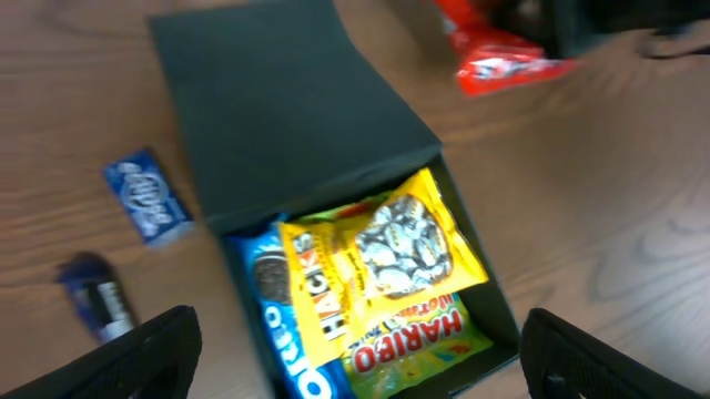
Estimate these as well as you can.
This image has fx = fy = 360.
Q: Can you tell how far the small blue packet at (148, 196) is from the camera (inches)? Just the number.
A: 11.6
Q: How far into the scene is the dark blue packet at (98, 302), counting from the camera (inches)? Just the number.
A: 10.4
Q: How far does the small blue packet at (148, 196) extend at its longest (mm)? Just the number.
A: 78
